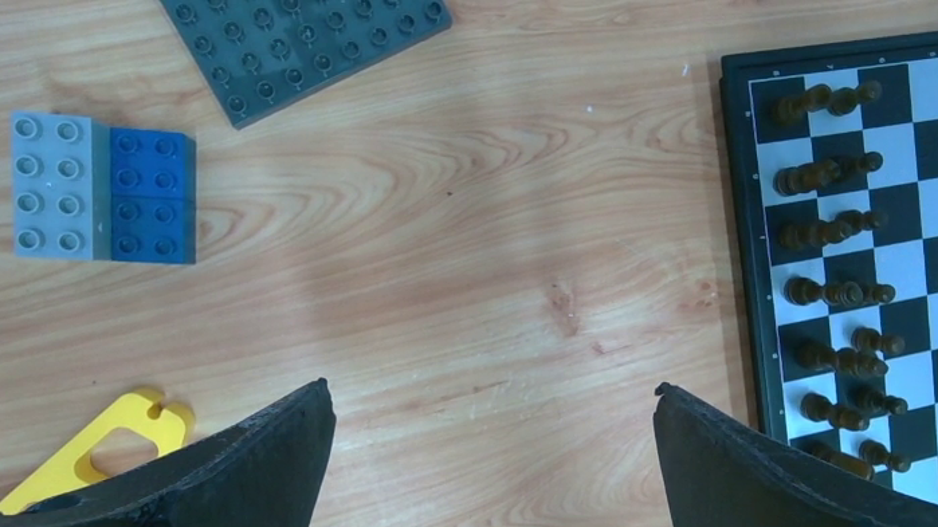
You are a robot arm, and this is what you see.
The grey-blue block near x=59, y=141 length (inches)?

About 2.4 inches, I think.

